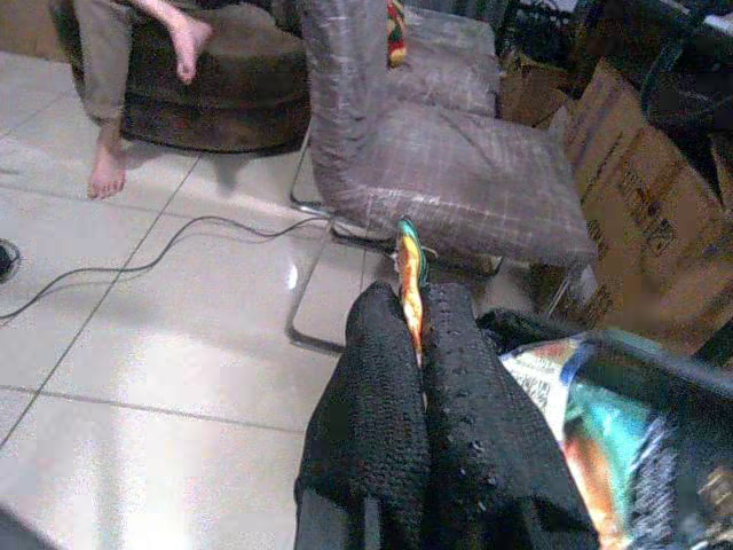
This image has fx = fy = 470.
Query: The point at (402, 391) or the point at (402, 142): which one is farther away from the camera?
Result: The point at (402, 142) is further.
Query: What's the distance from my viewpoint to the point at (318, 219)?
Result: That's 127.0cm.
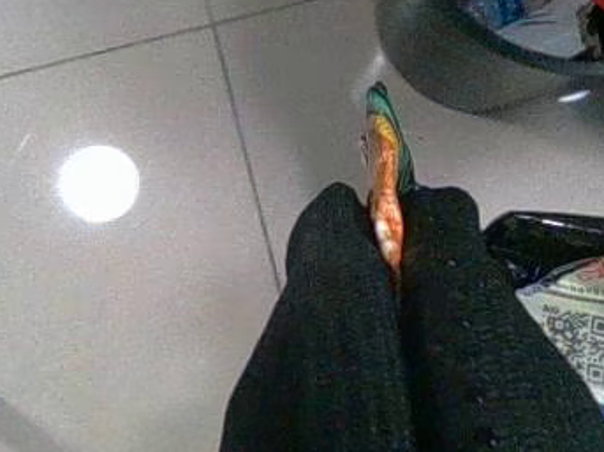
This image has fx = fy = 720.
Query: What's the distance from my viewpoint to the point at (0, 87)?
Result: That's 64.2cm.
